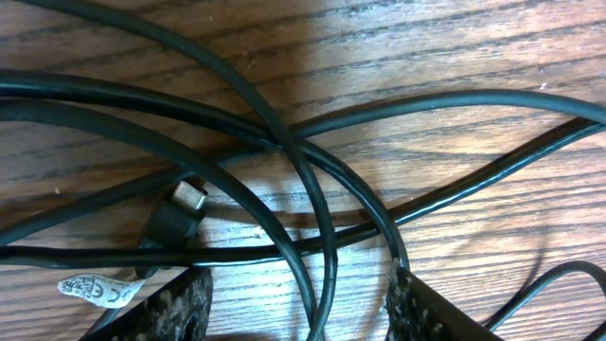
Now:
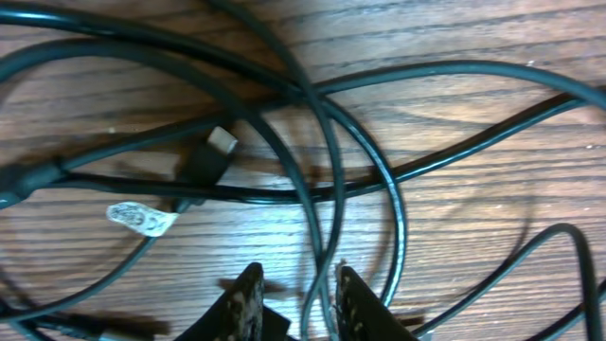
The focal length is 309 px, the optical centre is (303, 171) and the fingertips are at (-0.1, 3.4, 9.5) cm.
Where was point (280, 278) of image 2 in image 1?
[271, 329]
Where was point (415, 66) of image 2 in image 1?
[411, 100]
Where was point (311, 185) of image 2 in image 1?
[298, 234]
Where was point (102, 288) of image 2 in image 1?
out of view
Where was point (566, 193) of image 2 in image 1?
[584, 220]
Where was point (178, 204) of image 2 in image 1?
[142, 270]
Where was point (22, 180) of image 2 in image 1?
out of view
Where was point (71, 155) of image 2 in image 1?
[6, 228]
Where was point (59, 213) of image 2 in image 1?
[6, 284]
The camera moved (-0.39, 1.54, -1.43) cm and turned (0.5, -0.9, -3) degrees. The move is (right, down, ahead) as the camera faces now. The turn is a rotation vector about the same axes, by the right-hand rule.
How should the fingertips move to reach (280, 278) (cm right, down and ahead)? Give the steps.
Match in image 1: (271, 329)
Lens distortion: small
With the camera's turn undone = (271, 329) rotated by (-0.5, 0.9, 3) degrees = (267, 330)
Disparity in y = 330 − 278 = 52 px
Pixels from centre = 330 − 171 = 159 px
Depth = (focal length × move down − pixels from centre × move ahead) ÷ disparity = (309 × 1.54 − 159 × (-1.43)) ÷ 52 = (475.86 − (-227.37)) ÷ 52 = 703.23 ÷ 52 = 13.5 cm
Right of the camera = (x − centre x) × depth ÷ focal length = (280 − 303) × 13.5 ÷ 309 = -1.0 cm
Down from the camera = (y − centre y) × depth ÷ focal length = (278 − 171) × 13.5 ÷ 309 = 4.7 cm
Offset = (right, down, depth) − fingertips = (-1.0, 4.7, 13.5) − (-0.1, 3.4, 9.5) = (-0.9, 1.3, 4.0) cm
Between the fingers? no
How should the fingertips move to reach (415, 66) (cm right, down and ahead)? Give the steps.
Match in image 1: (411, 100)
Lens distortion: small
With the camera's turn undone = (411, 100) rotated by (-0.5, 0.9, 3) degrees = (420, 108)
Disparity in y = 108 − 66 = 42 px
Pixels from centre = 108 − 171 = -63 px
Depth = (focal length × move down − pixels from centre × move ahead) ÷ disparity = (309 × 1.54 − (-63) × (-1.43)) ÷ 42 = (475.86 − 90.09) ÷ 42 = 385.77 ÷ 42 = 9.2 cm
Right of the camera = (x − centre x) × depth ÷ focal length = (415 − 303) × 9.2 ÷ 309 = 3.3 cm
Down from the camera = (y − centre y) × depth ÷ focal length = (66 − 171) × 9.2 ÷ 309 = -3.1 cm
Offset = (right, down, depth) − fingertips = (3.3, -3.1, 9.2) − (-0.1, 3.4, 9.5) = (3.4, -6.5, -0.3) cm
Between the fingers? no
